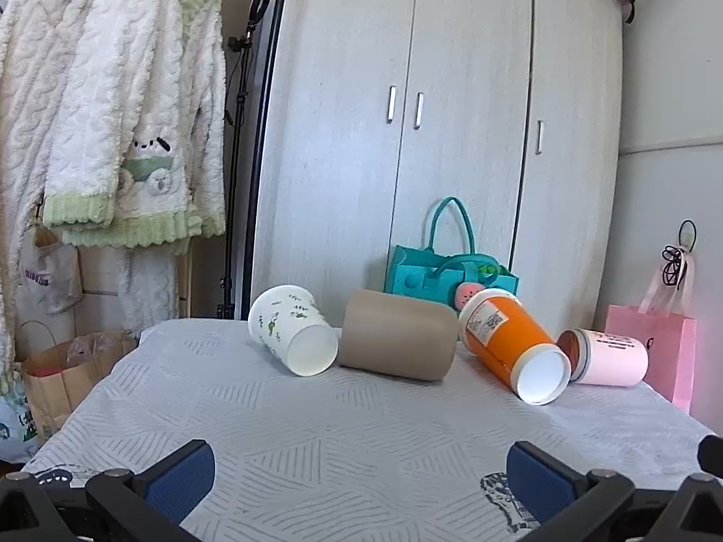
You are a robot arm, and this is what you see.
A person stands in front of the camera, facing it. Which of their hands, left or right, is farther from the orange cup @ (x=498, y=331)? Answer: right
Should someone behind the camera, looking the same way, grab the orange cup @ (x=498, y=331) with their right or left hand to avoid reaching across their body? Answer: right
